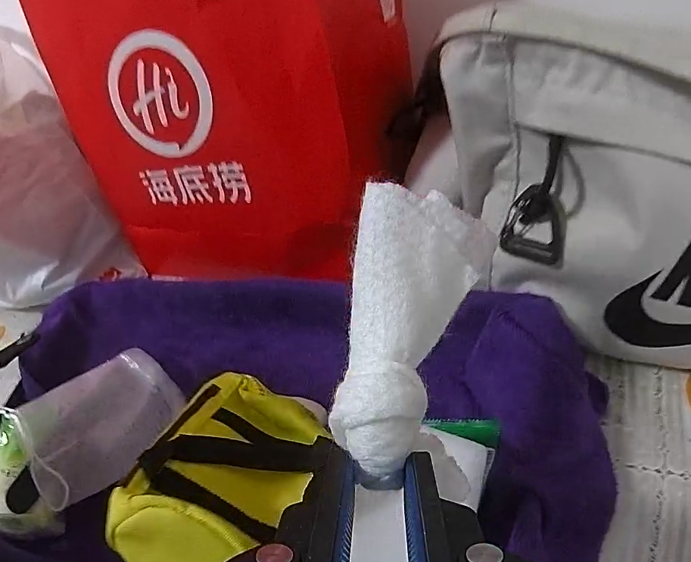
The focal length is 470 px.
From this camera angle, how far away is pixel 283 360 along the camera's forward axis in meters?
0.275

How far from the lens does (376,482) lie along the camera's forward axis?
109 mm

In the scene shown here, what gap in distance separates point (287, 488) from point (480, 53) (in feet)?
0.693

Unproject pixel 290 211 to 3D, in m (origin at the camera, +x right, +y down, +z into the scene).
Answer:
(-0.033, -0.042, 0.276)

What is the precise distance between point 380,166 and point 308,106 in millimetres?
64

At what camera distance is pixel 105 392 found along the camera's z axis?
10.07 inches

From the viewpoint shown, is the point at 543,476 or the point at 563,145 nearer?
the point at 543,476

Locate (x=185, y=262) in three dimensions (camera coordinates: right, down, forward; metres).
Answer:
(-0.125, -0.017, 0.351)

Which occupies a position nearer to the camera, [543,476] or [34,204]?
[543,476]

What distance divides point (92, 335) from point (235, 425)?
203 millimetres

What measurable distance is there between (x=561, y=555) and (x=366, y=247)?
0.138 metres

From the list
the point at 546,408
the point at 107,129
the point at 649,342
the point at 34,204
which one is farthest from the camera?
the point at 34,204

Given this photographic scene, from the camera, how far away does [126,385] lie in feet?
0.857

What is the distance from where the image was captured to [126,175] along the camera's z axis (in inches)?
12.22

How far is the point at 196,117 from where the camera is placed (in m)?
0.252

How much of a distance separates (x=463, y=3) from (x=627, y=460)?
30.0 centimetres

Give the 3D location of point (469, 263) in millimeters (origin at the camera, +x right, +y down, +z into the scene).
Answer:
(37, -6, 136)

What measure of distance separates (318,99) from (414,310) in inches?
5.76

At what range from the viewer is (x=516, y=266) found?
0.750 feet

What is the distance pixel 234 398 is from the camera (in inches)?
7.75

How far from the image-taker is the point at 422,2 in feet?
0.923

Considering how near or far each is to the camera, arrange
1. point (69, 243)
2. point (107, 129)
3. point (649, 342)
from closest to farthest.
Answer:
point (649, 342)
point (107, 129)
point (69, 243)

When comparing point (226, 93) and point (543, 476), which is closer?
point (543, 476)
